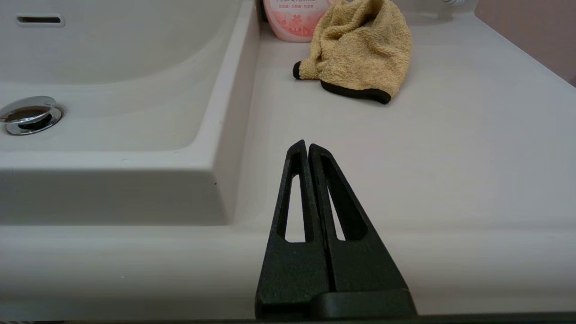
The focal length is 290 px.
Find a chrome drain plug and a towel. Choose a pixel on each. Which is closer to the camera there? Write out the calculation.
Chrome drain plug: at (30, 115), depth ≈ 37.7 cm
Towel: at (357, 61), depth ≈ 32.2 cm
Compare the depths: 32.2 < 37.7
Closer to the camera: towel
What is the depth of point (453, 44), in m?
0.405
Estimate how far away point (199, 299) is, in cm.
17.8
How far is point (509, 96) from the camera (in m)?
0.315
